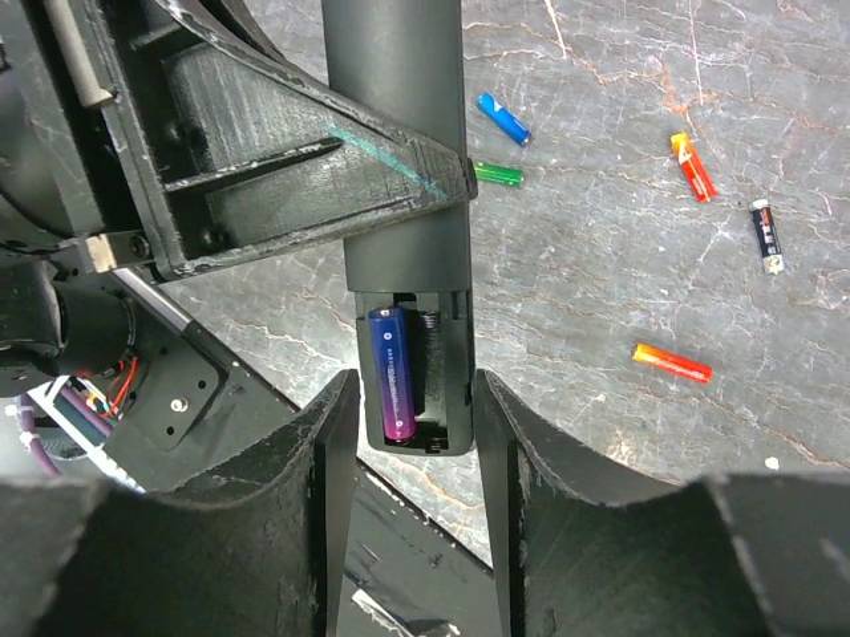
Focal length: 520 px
- the blue-and-purple battery at <388, 319> width: 10 millimetres.
- lens-to-blue battery at <488, 102> distance: 331 millimetres.
- larger camera distance the blue-and-purple battery at <388, 319> or the orange battery at <683, 149>: The orange battery.
